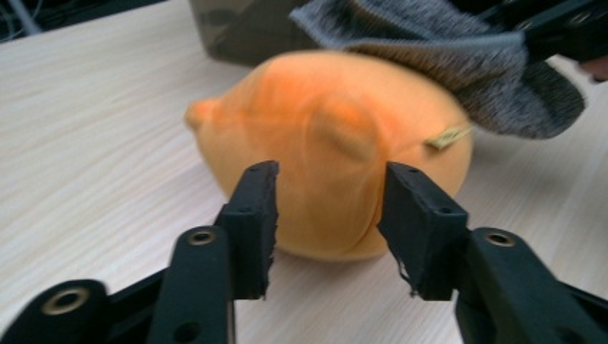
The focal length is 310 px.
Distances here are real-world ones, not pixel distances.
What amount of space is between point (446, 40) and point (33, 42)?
0.409m

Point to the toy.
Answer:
(330, 135)

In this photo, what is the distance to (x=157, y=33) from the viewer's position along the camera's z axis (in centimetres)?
35.4

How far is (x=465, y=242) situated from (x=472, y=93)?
11.8 centimetres

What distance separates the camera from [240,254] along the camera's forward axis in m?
0.076

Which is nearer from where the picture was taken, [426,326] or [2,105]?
[426,326]

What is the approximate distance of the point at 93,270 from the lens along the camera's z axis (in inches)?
6.85

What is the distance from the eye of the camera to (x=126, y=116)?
259mm

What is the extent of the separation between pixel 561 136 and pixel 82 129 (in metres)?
0.403

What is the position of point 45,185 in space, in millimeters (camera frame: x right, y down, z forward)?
(-176, 9, 210)

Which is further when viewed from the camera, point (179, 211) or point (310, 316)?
point (179, 211)

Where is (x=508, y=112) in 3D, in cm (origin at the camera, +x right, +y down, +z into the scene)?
(11.0, -3.2, 16.7)

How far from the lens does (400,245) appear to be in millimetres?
89

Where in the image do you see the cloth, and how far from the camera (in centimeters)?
[459,65], 15.1 centimeters

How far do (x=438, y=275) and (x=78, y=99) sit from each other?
316 mm

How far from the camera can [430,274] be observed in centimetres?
7.5

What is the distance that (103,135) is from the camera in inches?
9.58

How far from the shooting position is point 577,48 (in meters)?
0.136

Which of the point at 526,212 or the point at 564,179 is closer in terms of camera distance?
the point at 526,212
